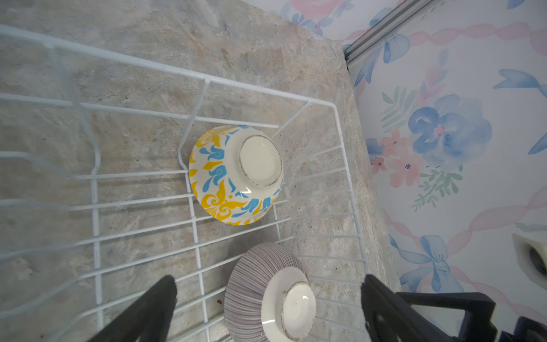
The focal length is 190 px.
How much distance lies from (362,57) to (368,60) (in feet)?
0.062

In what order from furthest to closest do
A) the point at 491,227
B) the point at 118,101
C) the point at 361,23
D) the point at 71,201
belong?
the point at 361,23
the point at 491,227
the point at 118,101
the point at 71,201

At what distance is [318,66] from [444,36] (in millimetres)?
278

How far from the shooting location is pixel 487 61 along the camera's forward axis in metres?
0.377

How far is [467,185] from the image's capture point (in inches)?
16.43

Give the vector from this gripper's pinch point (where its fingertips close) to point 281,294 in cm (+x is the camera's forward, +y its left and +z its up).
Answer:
(9.5, -1.3, -5.9)

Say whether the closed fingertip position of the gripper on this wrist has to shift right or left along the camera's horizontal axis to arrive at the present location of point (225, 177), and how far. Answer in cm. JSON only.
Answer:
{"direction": "left", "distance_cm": 4.2}

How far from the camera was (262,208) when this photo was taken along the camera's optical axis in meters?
0.215

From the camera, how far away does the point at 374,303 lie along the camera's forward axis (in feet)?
0.269

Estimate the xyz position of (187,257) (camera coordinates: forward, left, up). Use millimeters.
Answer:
(219, 94, -88)

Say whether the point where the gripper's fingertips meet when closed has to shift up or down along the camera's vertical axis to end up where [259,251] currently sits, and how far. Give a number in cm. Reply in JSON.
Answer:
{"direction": "down", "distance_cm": 3.2}

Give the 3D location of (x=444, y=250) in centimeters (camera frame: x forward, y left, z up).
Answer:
(46.2, -42.5, -16.8)

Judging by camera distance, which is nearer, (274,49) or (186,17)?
(186,17)

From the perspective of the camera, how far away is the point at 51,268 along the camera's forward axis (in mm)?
158

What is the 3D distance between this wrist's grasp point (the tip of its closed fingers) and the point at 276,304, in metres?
0.115

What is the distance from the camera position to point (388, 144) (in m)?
0.534

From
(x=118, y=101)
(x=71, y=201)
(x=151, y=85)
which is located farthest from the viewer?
(x=151, y=85)

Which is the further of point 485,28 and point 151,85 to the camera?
point 485,28

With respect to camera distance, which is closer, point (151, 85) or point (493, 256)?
point (151, 85)

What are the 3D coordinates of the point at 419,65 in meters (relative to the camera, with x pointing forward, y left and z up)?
(0.460, -0.363, 0.249)

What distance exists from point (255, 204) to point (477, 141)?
1.645 feet

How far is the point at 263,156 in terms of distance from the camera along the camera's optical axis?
0.205 metres

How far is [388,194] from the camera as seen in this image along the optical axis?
55.1 cm

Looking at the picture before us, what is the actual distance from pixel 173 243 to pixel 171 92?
0.566ft

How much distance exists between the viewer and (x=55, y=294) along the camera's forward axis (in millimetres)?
157

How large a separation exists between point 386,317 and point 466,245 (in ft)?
1.786

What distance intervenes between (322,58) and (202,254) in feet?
1.523
